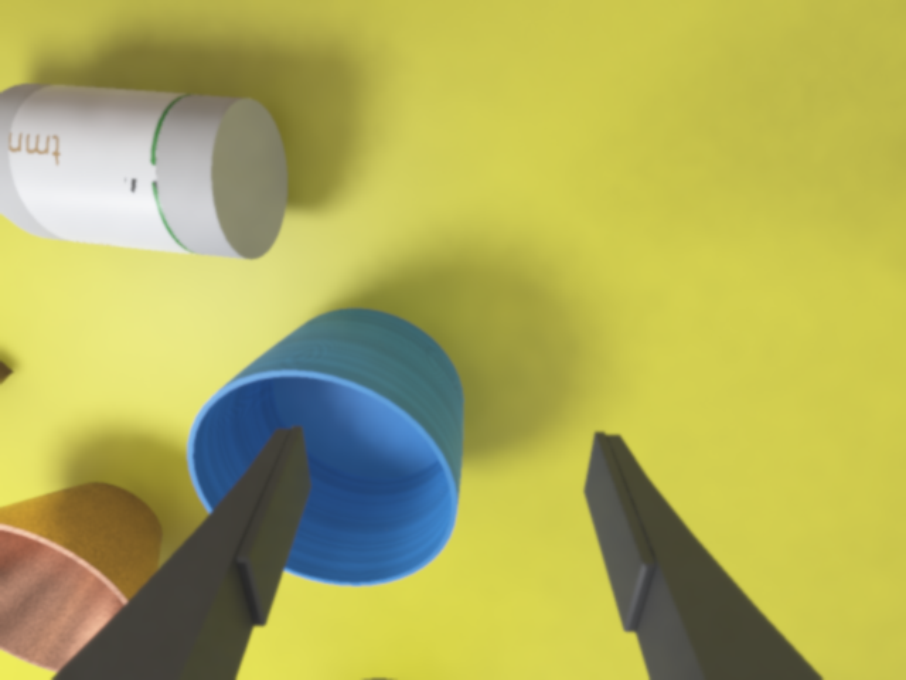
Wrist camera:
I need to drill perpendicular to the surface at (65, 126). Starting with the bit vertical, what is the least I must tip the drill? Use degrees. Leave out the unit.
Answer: 39
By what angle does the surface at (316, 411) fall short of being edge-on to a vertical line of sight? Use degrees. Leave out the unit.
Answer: 90
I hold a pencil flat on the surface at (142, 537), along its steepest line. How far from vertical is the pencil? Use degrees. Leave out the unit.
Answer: 28
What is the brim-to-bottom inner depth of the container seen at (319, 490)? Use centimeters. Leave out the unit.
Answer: 4.8
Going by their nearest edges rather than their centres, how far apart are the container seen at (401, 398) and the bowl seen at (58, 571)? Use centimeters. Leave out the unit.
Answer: 7.3
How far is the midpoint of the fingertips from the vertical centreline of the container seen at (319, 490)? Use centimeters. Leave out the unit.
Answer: 6.4
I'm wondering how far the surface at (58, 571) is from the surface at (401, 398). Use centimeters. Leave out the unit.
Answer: 24.2
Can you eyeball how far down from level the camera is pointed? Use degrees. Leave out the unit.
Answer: 62
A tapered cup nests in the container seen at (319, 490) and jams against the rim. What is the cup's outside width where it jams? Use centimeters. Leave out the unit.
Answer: 8.4
